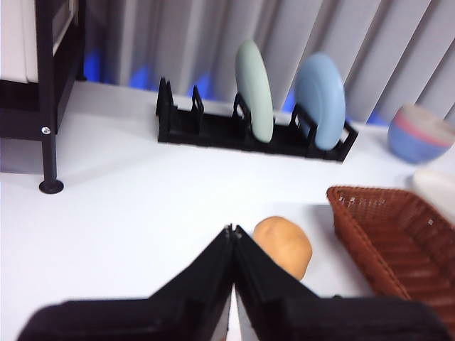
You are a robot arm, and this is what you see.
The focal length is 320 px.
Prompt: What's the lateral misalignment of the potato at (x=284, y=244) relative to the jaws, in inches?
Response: right 2.3 in

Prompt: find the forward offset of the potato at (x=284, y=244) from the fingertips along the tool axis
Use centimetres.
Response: roughly 19.6 cm

